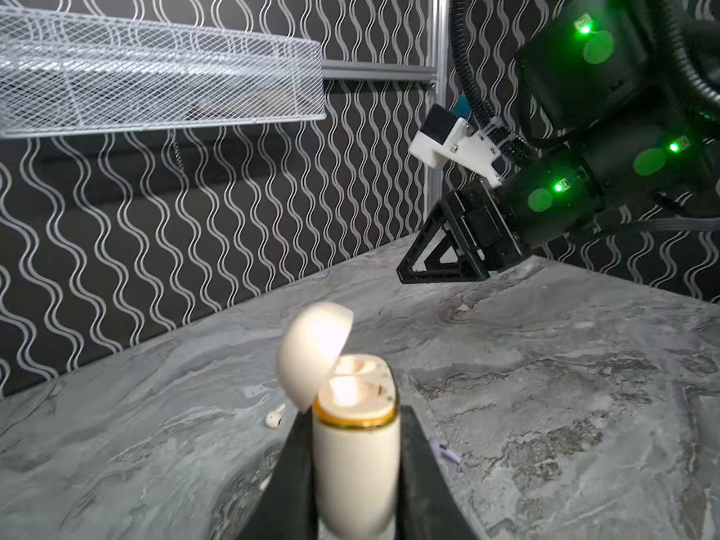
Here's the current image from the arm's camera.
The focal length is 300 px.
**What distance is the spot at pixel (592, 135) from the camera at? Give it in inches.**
Roughly 7.6 in from the viewpoint.

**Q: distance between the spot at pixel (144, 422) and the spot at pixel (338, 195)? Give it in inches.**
approx 21.1 in

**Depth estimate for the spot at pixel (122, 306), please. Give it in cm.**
51.3 cm.

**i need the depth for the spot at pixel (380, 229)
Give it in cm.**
Its depth is about 85.0 cm.

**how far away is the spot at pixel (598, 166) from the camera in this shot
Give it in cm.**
About 19.1 cm from the camera.

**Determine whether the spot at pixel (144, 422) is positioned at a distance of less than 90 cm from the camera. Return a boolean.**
true

